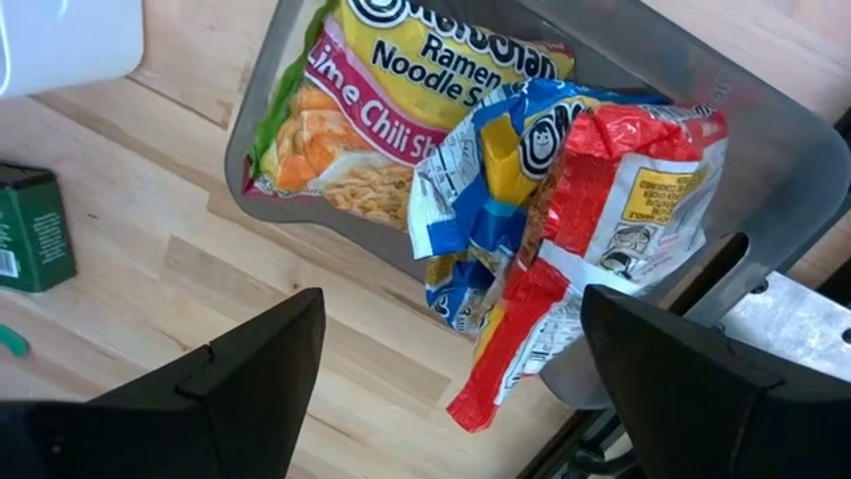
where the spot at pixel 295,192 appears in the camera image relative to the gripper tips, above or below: above
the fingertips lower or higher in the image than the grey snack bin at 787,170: lower
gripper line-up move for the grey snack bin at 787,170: right: 6 inches and up: 1 inch
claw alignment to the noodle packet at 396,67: left: 1 inch and up: 2 inches
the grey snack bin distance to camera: 8 inches
